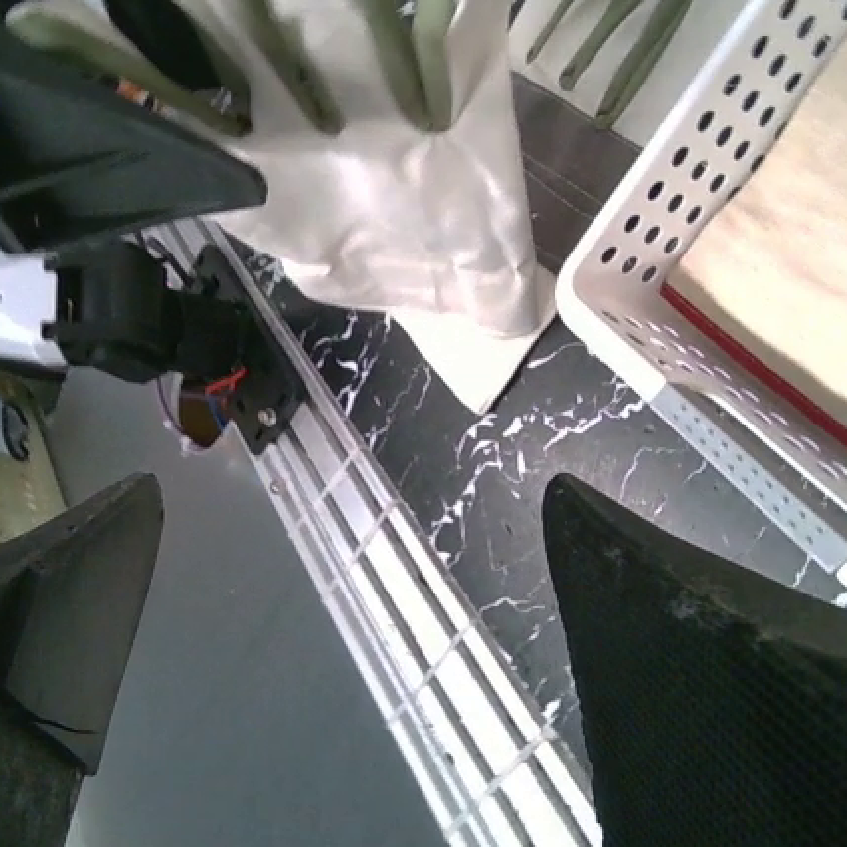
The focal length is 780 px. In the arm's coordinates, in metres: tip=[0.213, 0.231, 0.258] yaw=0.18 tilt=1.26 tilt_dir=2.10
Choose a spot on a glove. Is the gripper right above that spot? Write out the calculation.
Glove: at (338, 94)
Where the gripper would land: (800, 539)
Error right in the picture ≈ -0.042 m
Error up in the picture ≈ 0.122 m
Picture right, in the arm's axes = (cos(yaw), sin(yaw)) = (cos(0.18), sin(0.18)) = (0.984, 0.179)
Picture up, in the arm's axes = (-sin(yaw), cos(yaw)) = (-0.179, 0.984)
Move = error right * picture right + error up * picture up = -0.042 * (0.984, 0.179) + 0.122 * (-0.179, 0.984) = (-0.063, 0.113) m
New position = tip + move = (0.213, 0.231) + (-0.063, 0.113) = (0.150, 0.344) m
Distance to move = sqrt((-0.063)^2 + 0.113^2) = 0.129 m
Lined up (within 0.02 m)? 0.129 >= 0.02, so no
